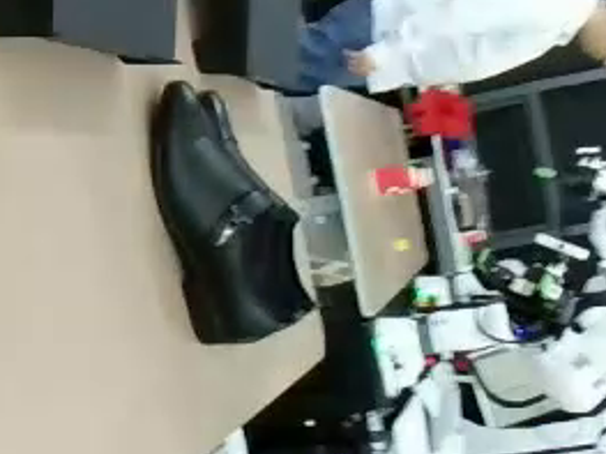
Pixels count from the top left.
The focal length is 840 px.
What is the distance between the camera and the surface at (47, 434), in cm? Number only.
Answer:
55.0
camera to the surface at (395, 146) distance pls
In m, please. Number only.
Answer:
2.788
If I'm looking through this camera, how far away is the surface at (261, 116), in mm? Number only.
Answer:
1151
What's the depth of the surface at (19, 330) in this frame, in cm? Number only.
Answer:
54.5
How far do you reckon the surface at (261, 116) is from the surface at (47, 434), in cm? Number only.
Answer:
68.1
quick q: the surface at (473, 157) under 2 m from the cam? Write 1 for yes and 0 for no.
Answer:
0
